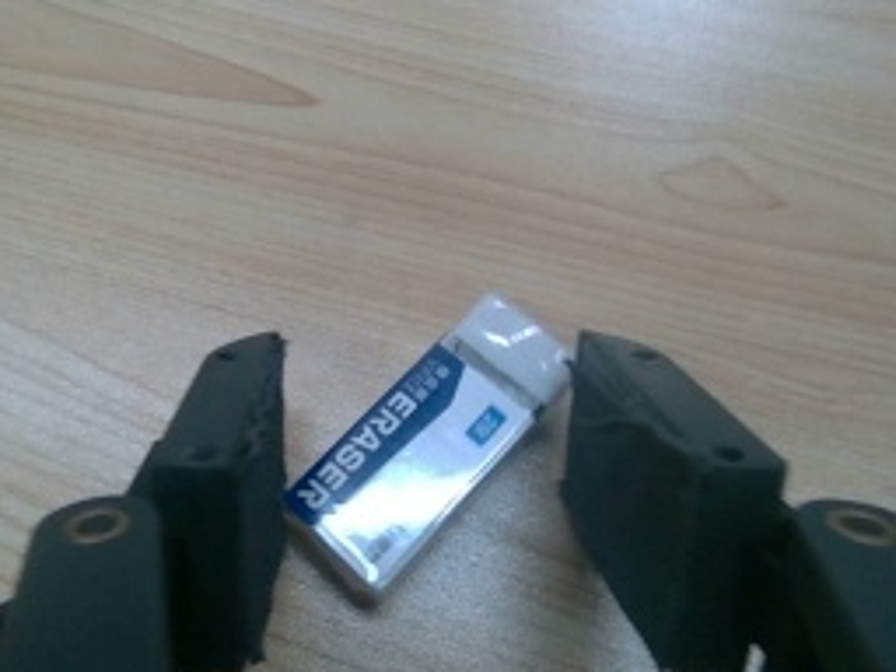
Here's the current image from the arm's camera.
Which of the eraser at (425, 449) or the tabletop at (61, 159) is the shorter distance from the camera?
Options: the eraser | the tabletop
the eraser
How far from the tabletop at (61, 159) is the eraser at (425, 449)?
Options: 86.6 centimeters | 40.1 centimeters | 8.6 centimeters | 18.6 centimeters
8.6 centimeters
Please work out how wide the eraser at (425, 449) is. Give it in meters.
0.017 meters
